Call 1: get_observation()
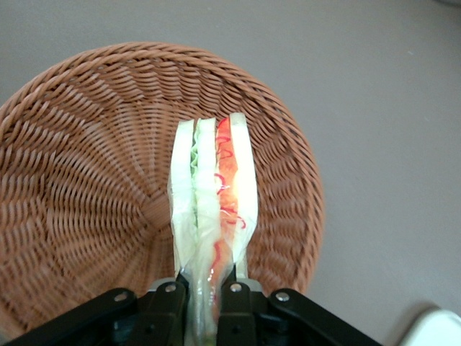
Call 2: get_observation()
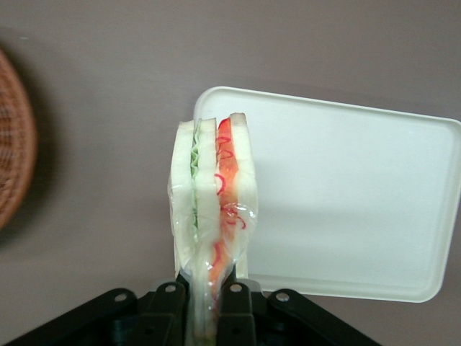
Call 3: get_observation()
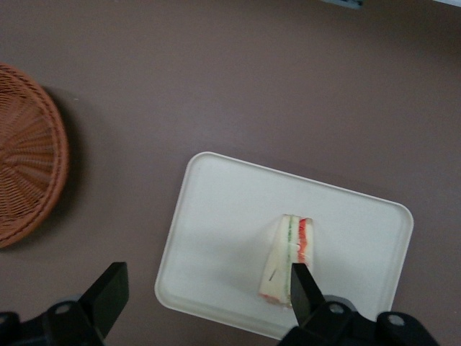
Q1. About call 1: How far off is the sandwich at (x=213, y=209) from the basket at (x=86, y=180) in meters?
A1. About 0.177 meters

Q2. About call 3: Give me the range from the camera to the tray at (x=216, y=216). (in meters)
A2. About 0.464 meters

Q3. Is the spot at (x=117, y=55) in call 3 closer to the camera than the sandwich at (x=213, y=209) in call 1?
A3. No

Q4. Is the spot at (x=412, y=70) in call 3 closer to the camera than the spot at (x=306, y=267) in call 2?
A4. No

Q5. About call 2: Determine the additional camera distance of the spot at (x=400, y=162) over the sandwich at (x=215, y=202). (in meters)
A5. About 0.247 meters

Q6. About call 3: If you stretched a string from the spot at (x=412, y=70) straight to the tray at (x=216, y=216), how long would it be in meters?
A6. About 0.408 meters

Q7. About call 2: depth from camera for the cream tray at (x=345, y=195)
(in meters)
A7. About 0.387 meters

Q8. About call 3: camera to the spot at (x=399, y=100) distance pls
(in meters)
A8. About 0.461 meters

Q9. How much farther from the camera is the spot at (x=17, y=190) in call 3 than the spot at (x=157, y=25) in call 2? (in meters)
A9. 0.110 meters

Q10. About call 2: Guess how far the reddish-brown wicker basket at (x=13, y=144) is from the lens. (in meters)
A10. About 0.327 meters

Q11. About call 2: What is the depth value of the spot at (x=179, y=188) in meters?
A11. About 0.143 meters

